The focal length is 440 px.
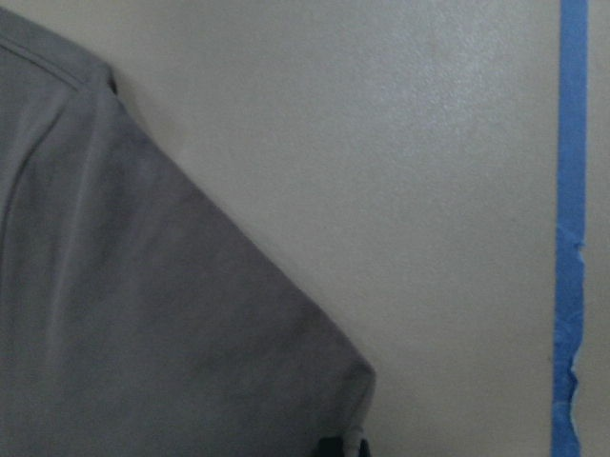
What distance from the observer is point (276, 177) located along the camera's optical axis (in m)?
0.175

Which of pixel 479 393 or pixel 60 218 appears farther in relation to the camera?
pixel 60 218

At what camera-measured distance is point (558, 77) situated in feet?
0.550

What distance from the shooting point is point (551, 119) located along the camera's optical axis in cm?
16.6

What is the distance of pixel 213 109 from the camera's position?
180mm

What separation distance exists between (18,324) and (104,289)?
0.037 metres

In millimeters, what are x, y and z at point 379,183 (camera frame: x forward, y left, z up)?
(170, -28, 17)

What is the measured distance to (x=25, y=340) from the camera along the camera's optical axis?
174 mm

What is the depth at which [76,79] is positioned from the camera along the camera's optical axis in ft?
0.610

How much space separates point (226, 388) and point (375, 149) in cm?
10.9

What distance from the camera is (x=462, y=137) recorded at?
0.554ft

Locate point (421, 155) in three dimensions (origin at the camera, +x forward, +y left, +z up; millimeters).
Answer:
(170, -45, 28)

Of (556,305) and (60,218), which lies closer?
(556,305)

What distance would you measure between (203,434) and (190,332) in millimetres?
38

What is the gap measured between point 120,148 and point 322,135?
8.3 cm

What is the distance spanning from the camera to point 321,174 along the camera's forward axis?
173 mm

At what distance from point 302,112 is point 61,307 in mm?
124

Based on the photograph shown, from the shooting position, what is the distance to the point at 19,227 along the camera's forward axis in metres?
0.181

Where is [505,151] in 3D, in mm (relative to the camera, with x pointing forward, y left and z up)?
(167, -75, 29)

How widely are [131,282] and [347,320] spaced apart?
8.7cm
